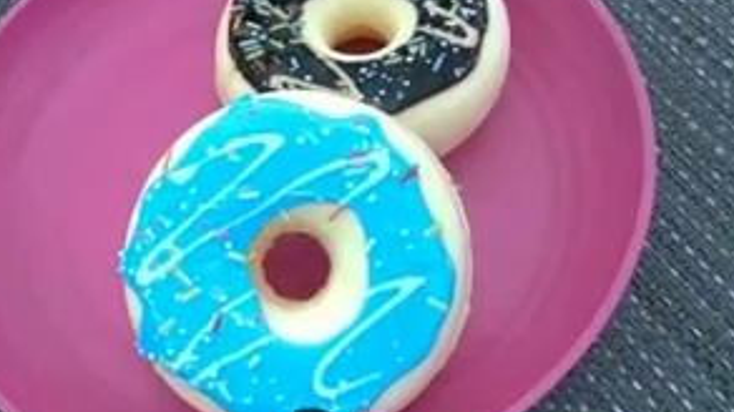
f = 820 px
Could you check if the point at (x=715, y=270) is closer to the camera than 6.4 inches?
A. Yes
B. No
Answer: B.
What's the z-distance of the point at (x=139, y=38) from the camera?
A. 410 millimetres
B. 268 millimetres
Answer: B.
